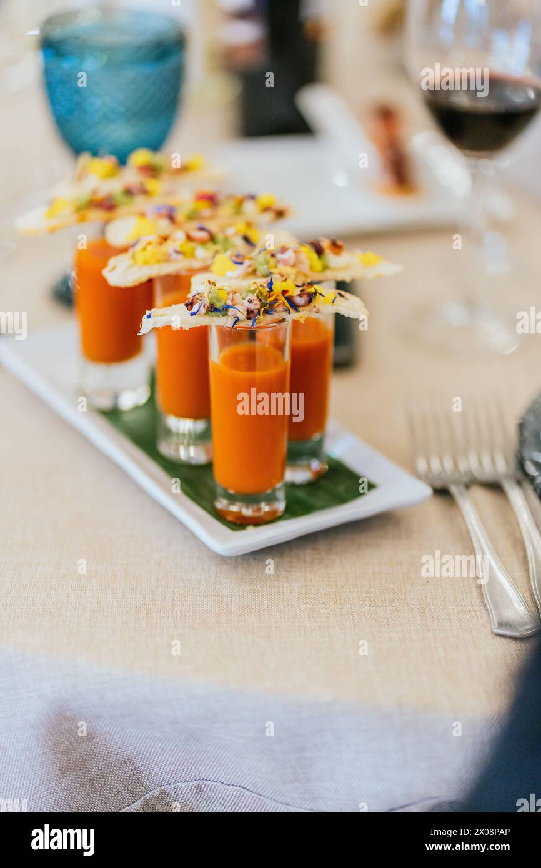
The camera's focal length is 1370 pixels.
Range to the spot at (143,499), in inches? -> 29.5 inches.
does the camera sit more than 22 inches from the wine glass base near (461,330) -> Yes.
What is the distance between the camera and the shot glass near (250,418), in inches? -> 27.6 inches.
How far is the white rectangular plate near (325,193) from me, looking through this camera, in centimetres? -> 108.3 centimetres.
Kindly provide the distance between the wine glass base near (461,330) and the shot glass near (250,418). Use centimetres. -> 26.6 centimetres.
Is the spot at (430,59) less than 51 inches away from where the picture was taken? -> Yes.
